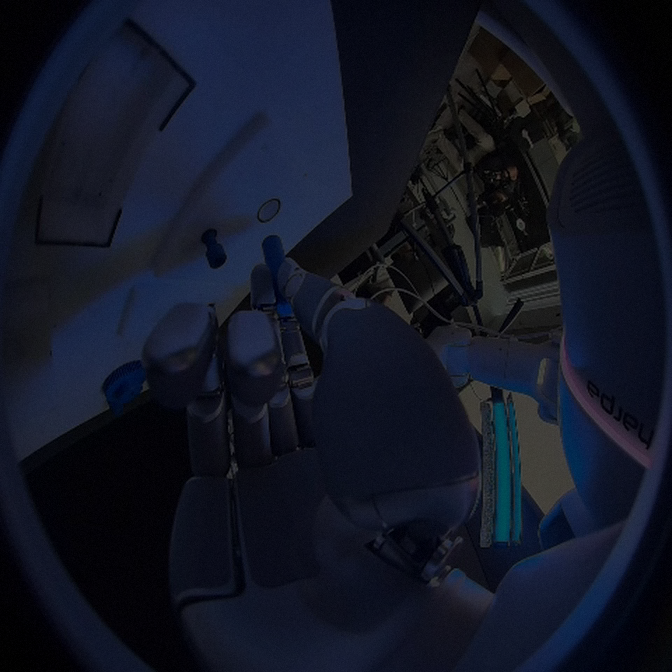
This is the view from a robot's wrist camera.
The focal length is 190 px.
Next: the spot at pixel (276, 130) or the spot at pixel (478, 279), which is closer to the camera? The spot at pixel (276, 130).
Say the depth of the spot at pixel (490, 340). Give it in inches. 13.3 inches.
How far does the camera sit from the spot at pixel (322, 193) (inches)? 7.0 inches.
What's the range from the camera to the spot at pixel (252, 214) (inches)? 5.1 inches.
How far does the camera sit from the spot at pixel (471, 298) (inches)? 22.2 inches.
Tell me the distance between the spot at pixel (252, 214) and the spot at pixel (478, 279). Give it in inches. 27.8 inches.
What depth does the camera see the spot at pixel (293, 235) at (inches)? 8.3 inches.
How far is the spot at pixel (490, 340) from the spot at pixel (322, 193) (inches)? 16.6 inches.
